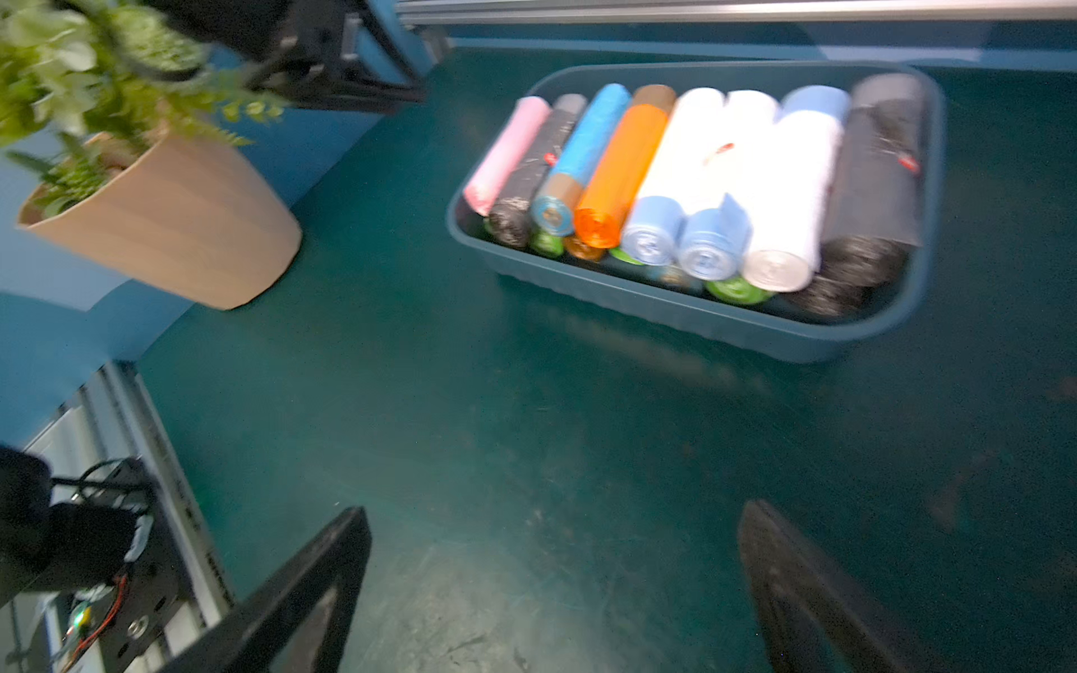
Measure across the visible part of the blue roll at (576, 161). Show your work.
True size ≈ 15.9 cm
Endpoints: (546, 231), (610, 84)
Apparent size = √((610 - 546)² + (231 - 84)²) = 160 px
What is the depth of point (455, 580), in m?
0.270
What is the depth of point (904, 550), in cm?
21.2
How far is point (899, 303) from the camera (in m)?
0.209
